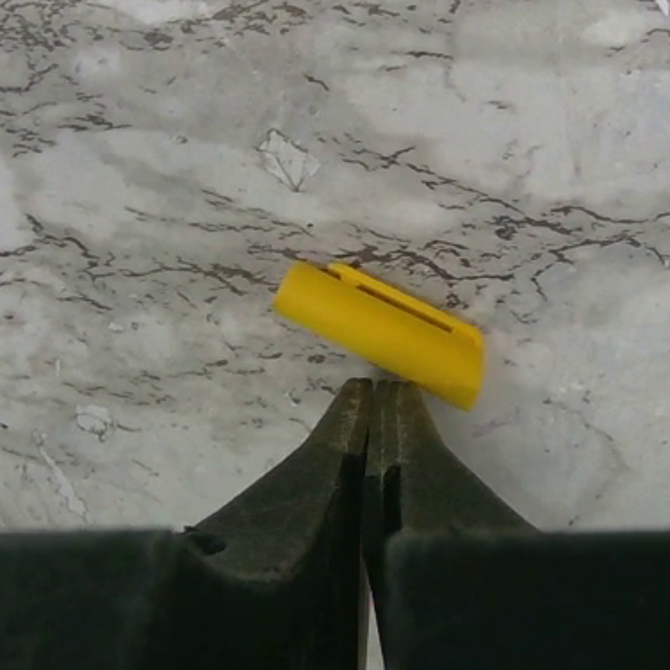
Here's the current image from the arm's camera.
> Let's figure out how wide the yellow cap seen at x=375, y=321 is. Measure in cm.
1.5
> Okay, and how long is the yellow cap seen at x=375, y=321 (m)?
0.041
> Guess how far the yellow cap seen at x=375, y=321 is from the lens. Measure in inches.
5.7
